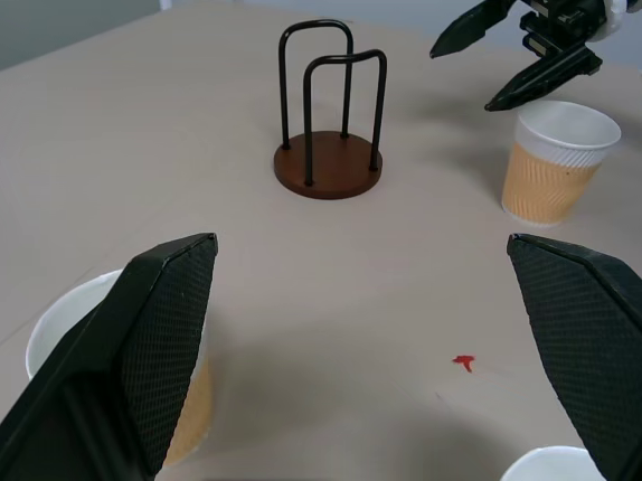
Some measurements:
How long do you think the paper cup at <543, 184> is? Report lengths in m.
0.10

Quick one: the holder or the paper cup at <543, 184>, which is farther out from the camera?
holder

